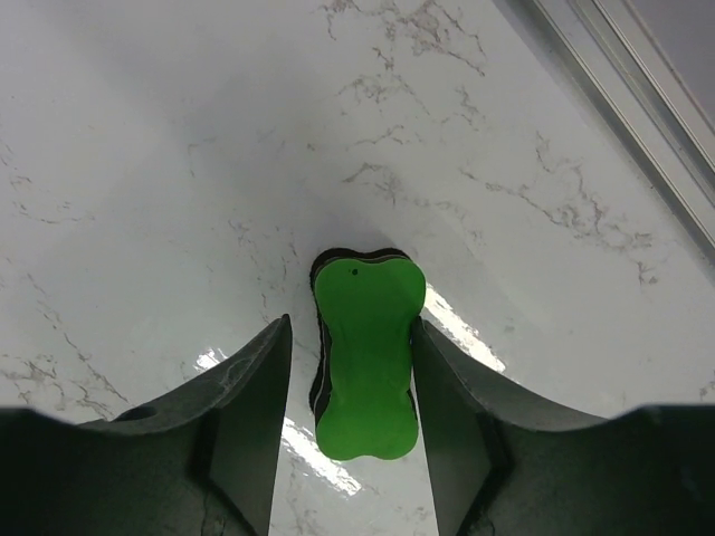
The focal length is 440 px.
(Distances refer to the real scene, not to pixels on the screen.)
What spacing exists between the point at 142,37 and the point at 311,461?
0.546 ft

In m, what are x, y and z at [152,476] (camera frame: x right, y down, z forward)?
(-0.024, 0.025, 0.051)

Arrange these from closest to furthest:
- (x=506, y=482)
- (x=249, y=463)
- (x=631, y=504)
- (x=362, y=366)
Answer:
(x=631, y=504), (x=506, y=482), (x=249, y=463), (x=362, y=366)

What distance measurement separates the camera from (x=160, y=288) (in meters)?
0.159

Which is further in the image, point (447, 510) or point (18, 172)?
point (18, 172)

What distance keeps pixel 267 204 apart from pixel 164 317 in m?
0.057

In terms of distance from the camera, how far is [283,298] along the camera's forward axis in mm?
162

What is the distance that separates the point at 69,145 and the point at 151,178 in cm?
2.9

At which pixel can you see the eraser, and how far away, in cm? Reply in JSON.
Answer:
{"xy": [364, 357], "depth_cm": 14.5}

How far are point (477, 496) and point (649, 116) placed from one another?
160 millimetres

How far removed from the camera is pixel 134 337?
0.529 feet

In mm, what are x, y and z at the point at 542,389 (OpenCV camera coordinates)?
(76, 49, 177)

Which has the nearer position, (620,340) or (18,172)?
(18,172)

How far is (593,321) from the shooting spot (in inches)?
6.80

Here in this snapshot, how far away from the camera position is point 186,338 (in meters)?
0.163

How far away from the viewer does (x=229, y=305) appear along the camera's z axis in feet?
0.530

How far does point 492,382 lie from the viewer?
0.092 meters

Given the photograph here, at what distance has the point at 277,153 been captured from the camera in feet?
0.501
